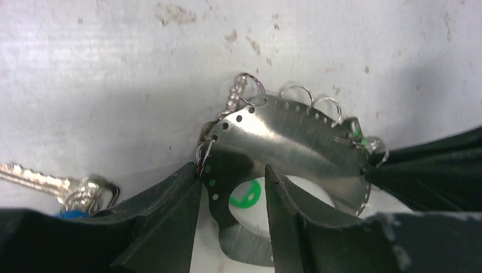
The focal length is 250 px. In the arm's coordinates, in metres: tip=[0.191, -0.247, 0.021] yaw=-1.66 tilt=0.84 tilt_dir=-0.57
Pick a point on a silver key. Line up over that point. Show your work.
Silver key: at (77, 193)
Spot straight below the gripper: (225, 163)
Gap right in the image ≈ -0.082 m
Gap up in the image ≈ -0.007 m
Image right, in the arm's axes = (cos(yaw), sin(yaw)) = (cos(-1.66), sin(-1.66)) = (-0.089, -0.996)
Image up, in the arm's axes = (-sin(yaw), cos(yaw)) = (0.996, -0.089)
Move = gap right × image right + gap up × image up = -0.082 × (-0.089, -0.996) + (-0.007) × (0.996, -0.089) = (0.000, 0.082) m
Goal = tip + move = (0.191, -0.247) + (0.000, 0.082) = (0.191, -0.165) m
Distance to move = √(0.000² + 0.082²) = 0.082 m
Already lined up (within 0.02 m)? 0.082 ≥ 0.02, so no
